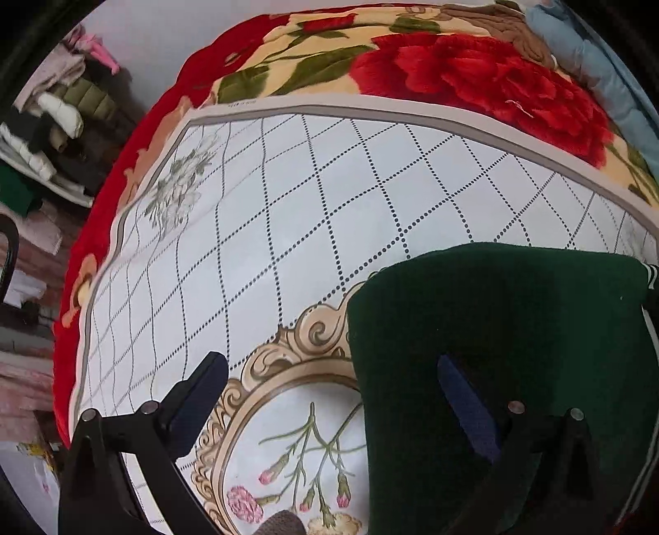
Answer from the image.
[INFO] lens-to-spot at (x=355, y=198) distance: 20.3 centimeters
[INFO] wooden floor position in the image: No wooden floor in this image
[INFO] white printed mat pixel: (x=287, y=214)
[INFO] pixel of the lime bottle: Lime bottle not found
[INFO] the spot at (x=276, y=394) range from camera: 16.8 centimeters
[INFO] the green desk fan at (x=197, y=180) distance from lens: Not in view
